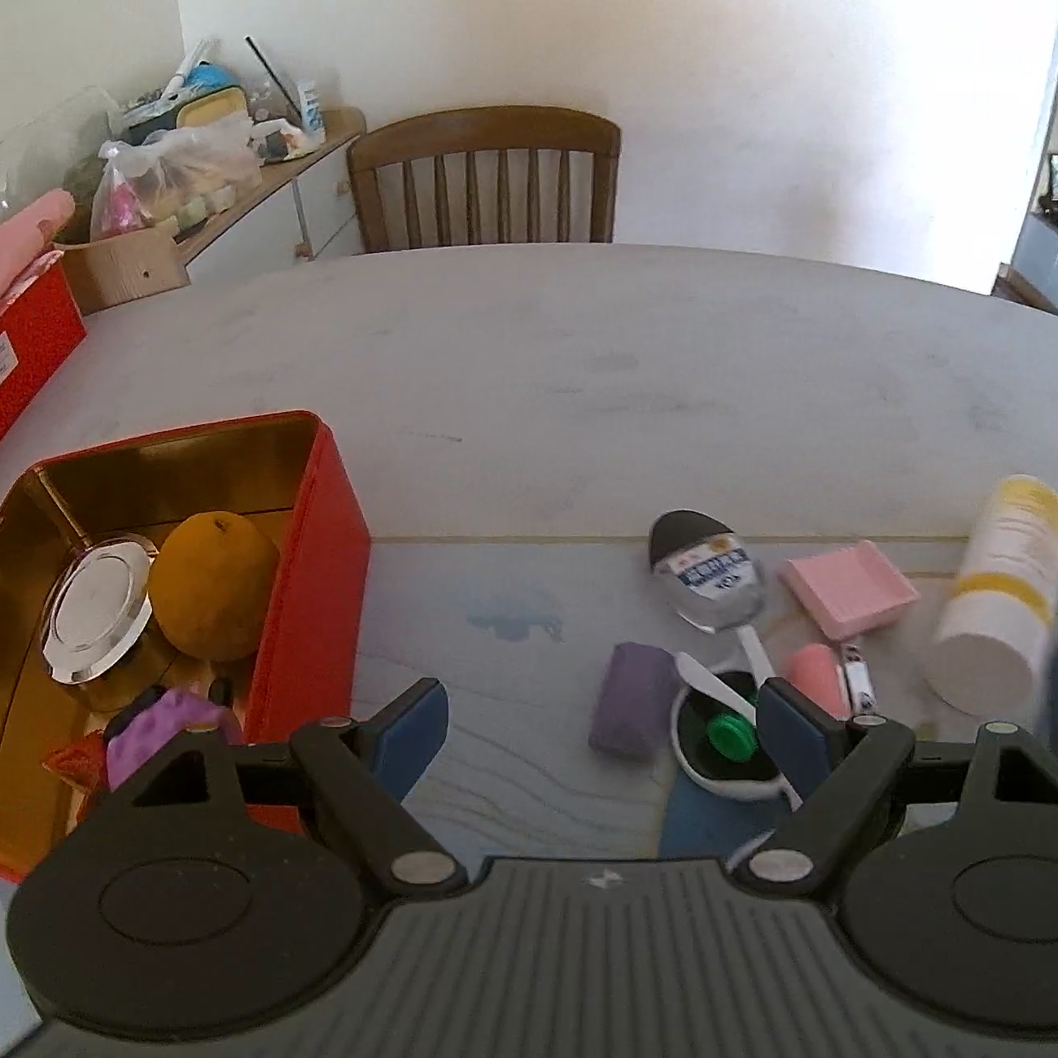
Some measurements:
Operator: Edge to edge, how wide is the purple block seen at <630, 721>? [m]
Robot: 0.023 m.
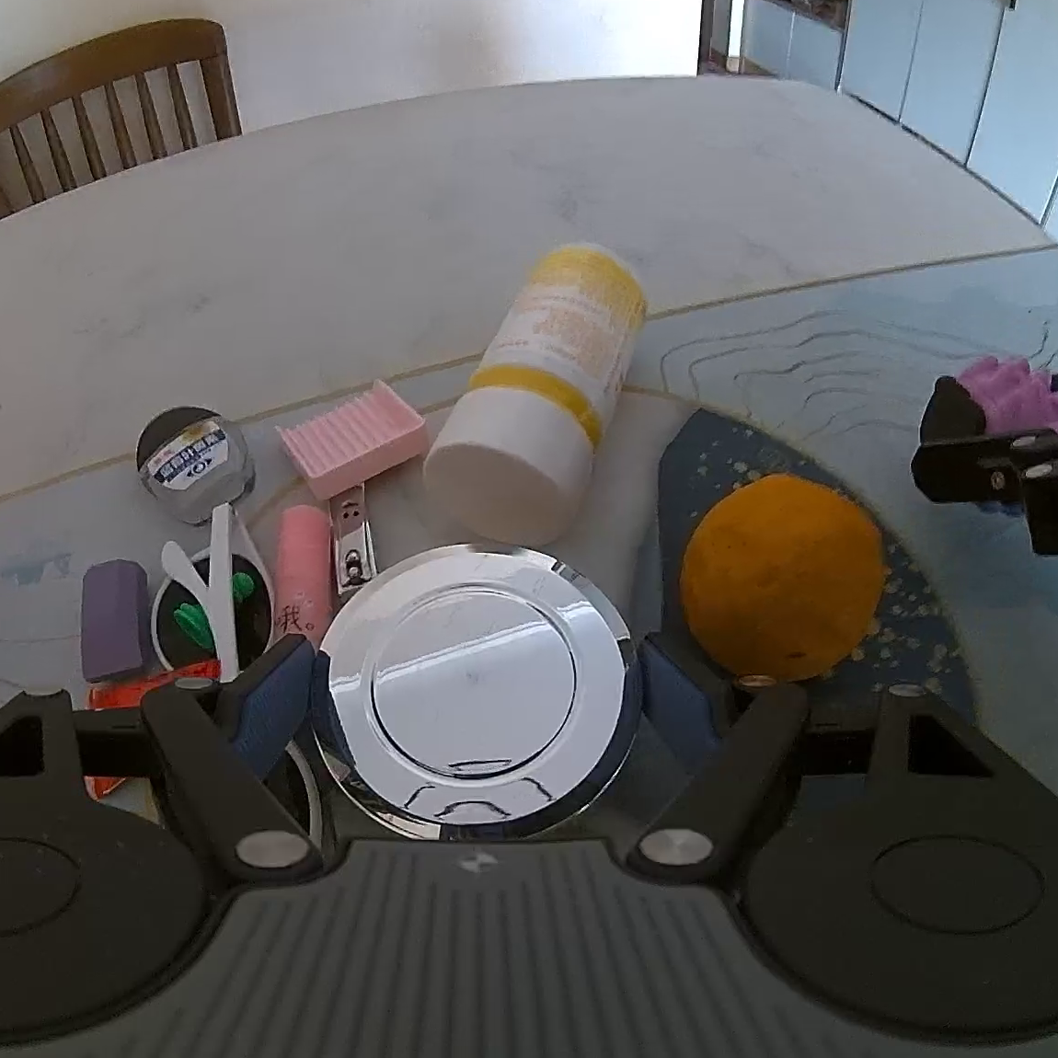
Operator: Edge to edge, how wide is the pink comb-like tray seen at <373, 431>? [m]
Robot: 0.044 m.
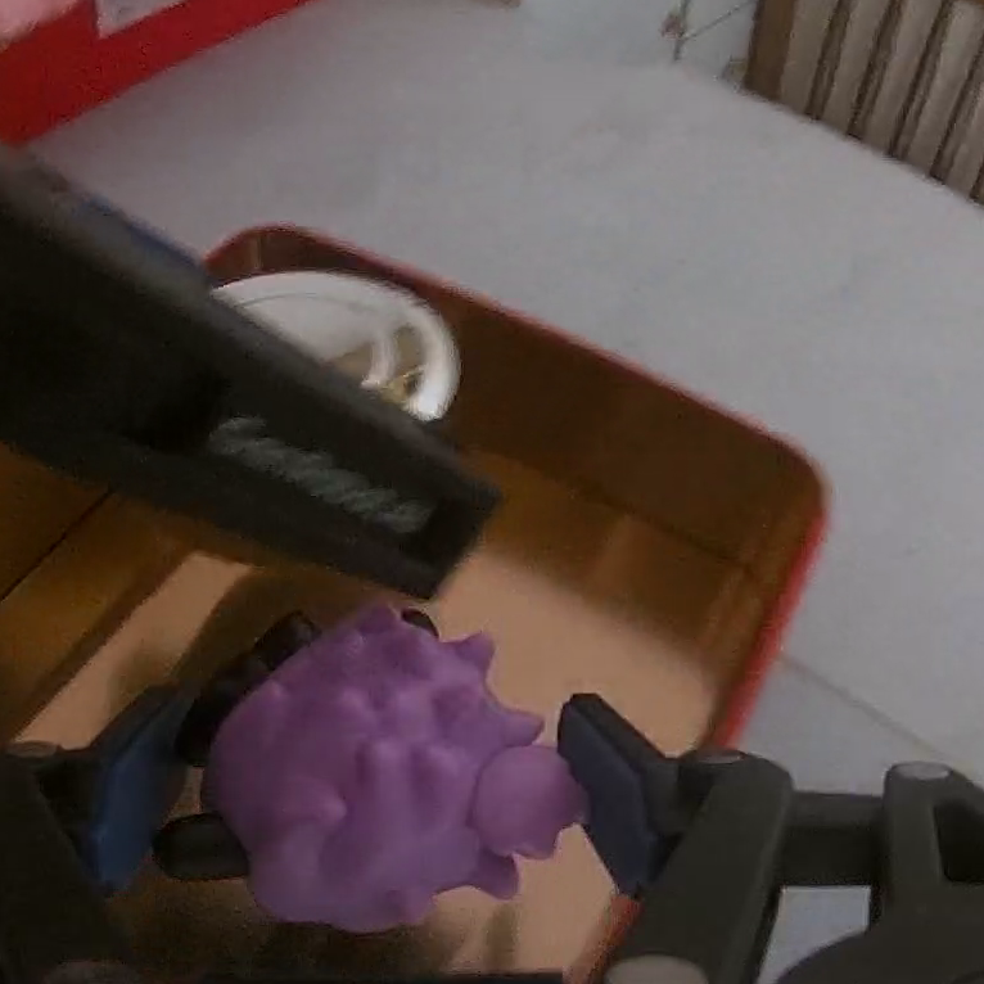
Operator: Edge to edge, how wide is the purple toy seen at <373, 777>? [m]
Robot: 0.039 m.
